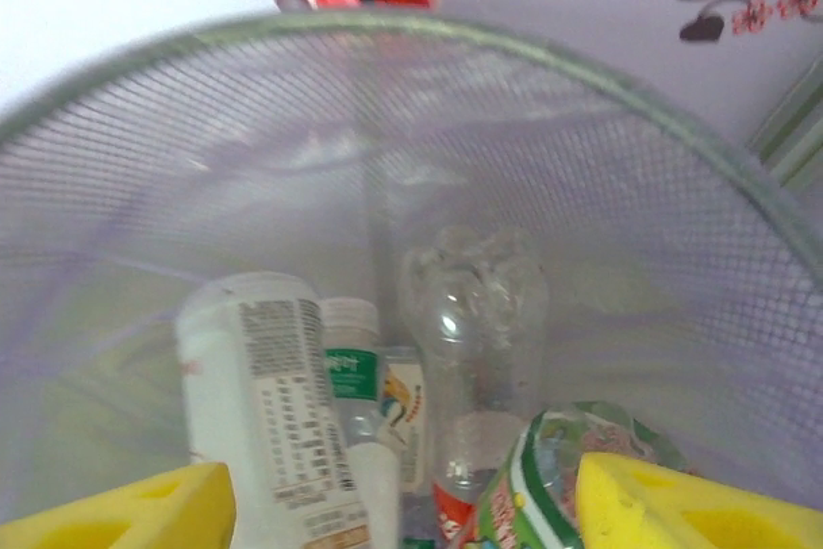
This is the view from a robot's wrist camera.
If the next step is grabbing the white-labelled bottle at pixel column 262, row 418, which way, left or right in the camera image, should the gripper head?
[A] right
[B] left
B

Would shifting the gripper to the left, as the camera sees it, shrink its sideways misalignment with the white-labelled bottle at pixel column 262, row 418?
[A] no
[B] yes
B

